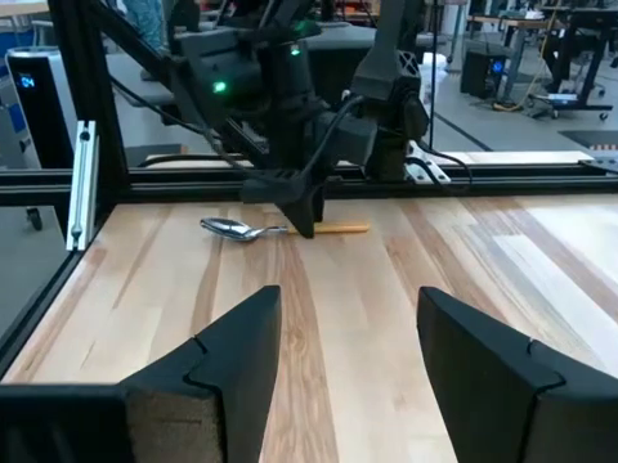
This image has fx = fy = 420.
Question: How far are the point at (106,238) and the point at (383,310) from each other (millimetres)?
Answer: I get 314 mm.

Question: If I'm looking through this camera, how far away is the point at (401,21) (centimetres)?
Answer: It's about 46.3 cm away.

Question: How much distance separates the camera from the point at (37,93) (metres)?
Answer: Its depth is about 1.149 m.

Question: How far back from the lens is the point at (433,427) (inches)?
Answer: Its depth is about 10.6 in.

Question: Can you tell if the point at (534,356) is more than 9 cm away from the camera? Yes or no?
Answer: no

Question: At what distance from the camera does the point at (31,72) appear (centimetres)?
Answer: Close to 112.0 cm.

